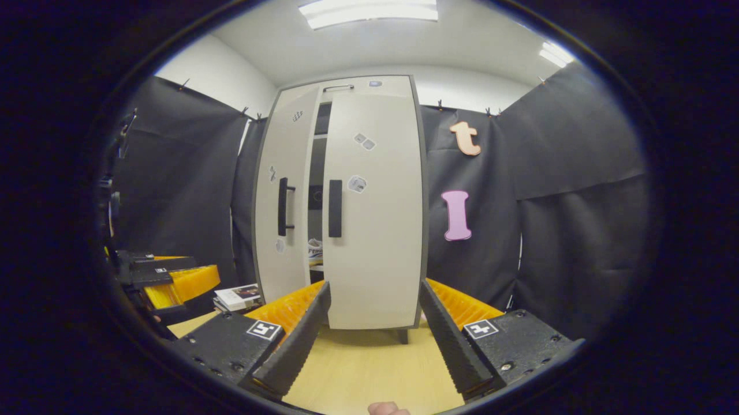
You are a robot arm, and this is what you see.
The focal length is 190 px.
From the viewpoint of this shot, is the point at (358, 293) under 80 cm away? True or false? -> True.
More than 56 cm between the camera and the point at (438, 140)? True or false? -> True.
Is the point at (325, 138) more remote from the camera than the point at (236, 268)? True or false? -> False.
